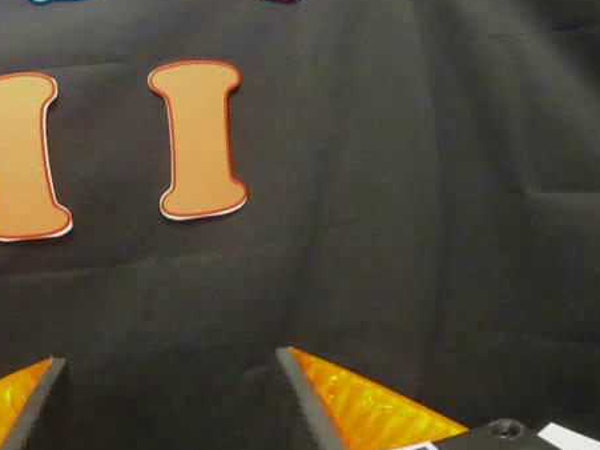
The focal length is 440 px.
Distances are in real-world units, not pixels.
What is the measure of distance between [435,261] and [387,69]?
0.485 m

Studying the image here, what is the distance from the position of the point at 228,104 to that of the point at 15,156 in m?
0.396

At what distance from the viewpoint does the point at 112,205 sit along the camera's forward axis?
692mm

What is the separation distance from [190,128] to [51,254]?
358 millimetres

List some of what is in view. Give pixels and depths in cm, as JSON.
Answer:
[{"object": "black cloth wall", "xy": [504, 160], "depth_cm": 89.0}]

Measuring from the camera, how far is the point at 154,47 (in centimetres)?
68.7

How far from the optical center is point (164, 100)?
2.314 feet

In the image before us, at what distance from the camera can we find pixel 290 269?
85.4 centimetres

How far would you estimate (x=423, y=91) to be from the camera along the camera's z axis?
915 millimetres

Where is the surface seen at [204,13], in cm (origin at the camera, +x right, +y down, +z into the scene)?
(-15.8, -45.5, 71.9)

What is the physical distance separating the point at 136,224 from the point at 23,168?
22.8cm

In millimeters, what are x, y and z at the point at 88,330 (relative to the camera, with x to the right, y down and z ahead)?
(-373, 233, 711)

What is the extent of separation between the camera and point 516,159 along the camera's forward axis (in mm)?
873

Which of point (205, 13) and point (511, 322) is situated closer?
point (205, 13)

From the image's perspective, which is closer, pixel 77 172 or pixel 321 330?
pixel 77 172

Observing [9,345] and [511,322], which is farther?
[511,322]

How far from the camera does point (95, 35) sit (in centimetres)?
63.6

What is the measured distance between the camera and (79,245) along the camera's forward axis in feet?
2.226
